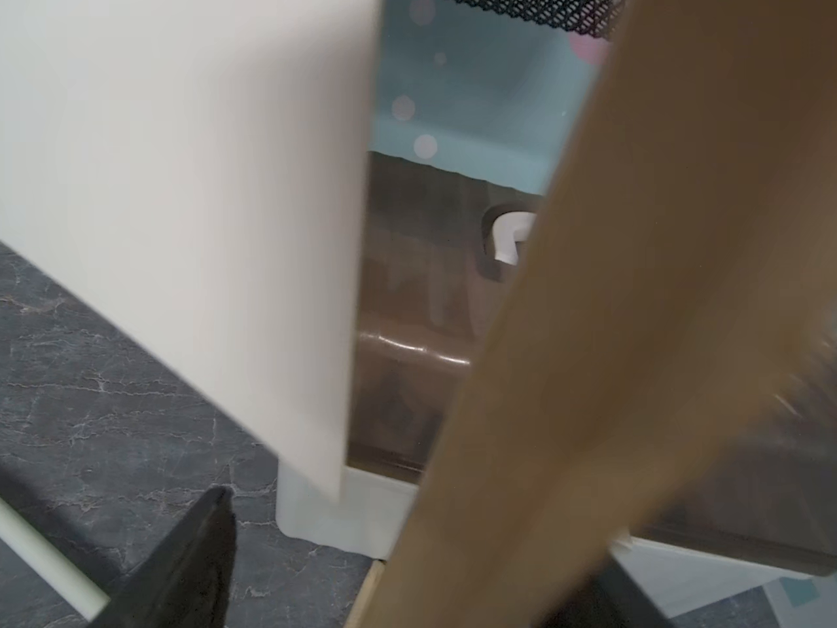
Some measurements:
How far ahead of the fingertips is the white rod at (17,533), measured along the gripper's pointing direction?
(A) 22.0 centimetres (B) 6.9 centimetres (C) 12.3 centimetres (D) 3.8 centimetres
C
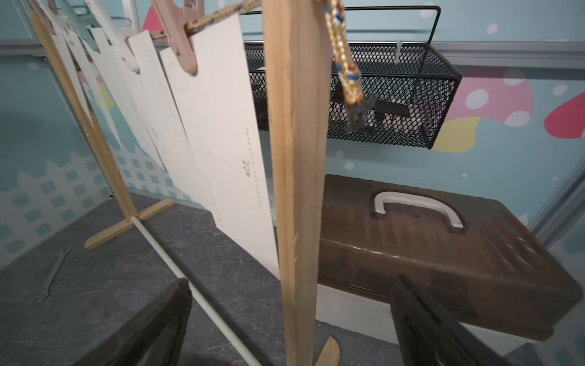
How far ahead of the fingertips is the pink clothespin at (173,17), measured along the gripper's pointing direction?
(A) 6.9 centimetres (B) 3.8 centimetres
A
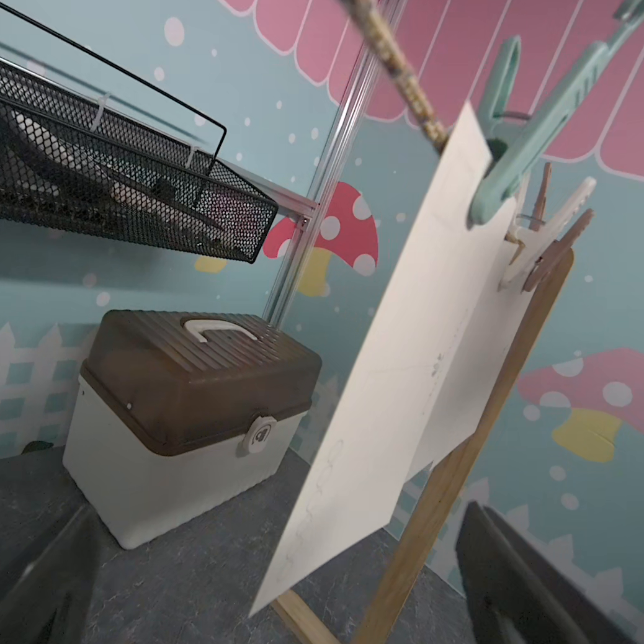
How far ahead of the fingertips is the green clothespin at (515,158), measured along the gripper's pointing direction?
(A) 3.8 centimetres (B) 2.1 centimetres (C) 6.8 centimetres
C
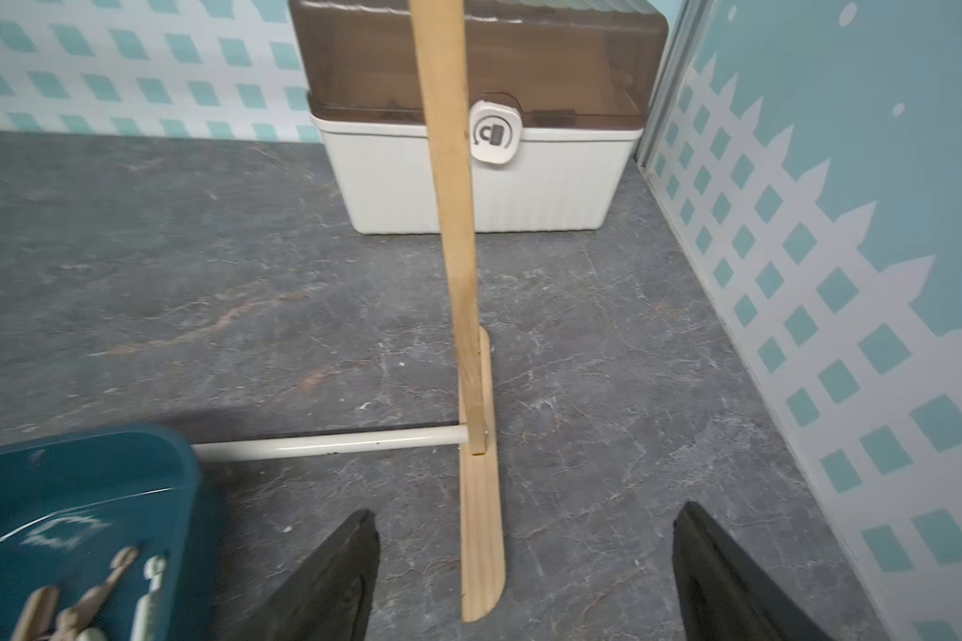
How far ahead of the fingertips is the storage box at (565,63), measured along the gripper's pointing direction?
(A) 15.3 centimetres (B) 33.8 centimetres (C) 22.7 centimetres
B
